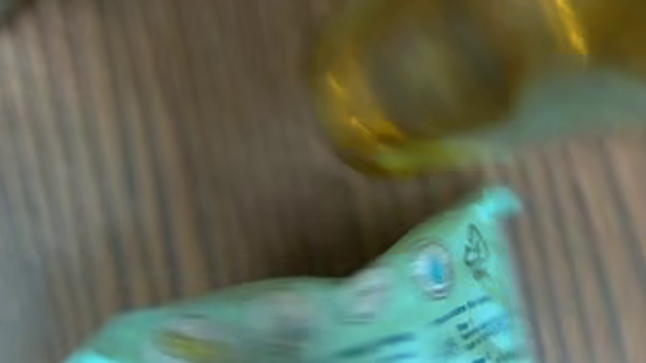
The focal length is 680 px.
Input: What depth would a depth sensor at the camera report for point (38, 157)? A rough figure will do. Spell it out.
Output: Sixteen centimetres.
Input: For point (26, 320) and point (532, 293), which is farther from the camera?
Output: Point (532, 293).
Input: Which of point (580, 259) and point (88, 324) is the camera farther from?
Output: Point (580, 259).
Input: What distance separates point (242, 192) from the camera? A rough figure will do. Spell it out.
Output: Seventeen centimetres.
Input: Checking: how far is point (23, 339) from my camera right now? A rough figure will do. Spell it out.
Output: Sixteen centimetres.
